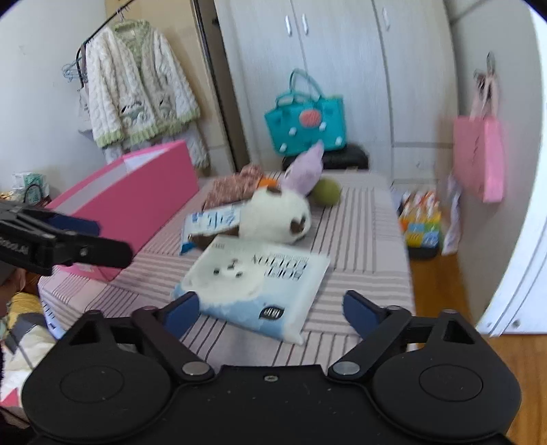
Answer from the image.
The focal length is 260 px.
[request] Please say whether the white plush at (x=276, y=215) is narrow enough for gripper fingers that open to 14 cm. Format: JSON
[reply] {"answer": true}
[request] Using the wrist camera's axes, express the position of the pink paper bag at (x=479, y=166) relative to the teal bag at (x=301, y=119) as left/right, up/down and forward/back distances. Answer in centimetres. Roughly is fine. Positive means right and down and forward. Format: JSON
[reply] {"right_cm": 57, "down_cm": 22, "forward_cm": -30}
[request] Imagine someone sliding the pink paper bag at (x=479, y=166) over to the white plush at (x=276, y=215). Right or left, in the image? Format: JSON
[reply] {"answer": "left"}
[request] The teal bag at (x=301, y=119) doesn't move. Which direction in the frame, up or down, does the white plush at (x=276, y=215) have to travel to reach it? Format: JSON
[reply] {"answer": "up"}
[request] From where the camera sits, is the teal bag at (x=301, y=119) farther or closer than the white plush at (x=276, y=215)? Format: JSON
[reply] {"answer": "farther"}
